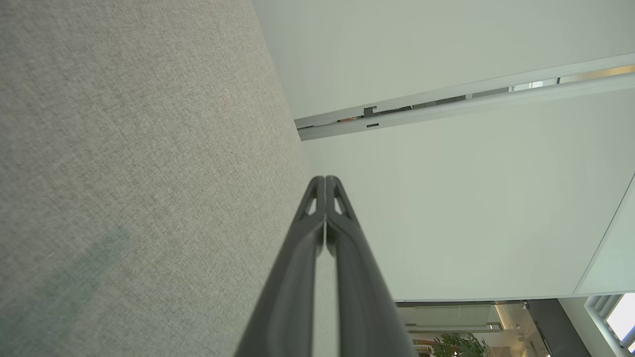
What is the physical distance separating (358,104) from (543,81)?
18.39 inches

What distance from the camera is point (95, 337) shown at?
0.11 m

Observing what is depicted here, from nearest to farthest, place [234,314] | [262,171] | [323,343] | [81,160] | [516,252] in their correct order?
1. [81,160]
2. [234,314]
3. [262,171]
4. [323,343]
5. [516,252]

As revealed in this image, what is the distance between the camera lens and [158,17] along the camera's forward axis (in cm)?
17.0

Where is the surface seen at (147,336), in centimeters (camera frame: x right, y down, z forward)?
(-10.0, 9.9, 13.5)

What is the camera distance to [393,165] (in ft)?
2.52

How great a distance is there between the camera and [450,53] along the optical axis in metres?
0.57

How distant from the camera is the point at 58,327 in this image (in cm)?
10.0

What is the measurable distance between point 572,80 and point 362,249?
841 millimetres

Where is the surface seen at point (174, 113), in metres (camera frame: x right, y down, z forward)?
(-0.104, -0.041, 0.174)

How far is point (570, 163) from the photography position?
2.266 ft

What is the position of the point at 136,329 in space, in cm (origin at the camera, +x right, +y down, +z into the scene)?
(-10.3, 9.1, 13.0)

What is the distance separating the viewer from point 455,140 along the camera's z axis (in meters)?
0.70

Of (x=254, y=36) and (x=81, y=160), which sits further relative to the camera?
(x=254, y=36)

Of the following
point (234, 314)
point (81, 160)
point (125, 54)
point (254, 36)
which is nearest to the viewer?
point (81, 160)

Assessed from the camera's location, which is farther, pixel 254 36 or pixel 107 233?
pixel 254 36

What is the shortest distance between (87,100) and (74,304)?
10.2cm

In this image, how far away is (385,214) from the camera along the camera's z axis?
0.88 meters

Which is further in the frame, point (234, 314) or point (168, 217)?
point (234, 314)

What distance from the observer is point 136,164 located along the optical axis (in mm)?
143

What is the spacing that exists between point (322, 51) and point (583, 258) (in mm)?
1260

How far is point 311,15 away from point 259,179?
0.48m

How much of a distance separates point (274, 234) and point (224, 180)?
0.323 ft
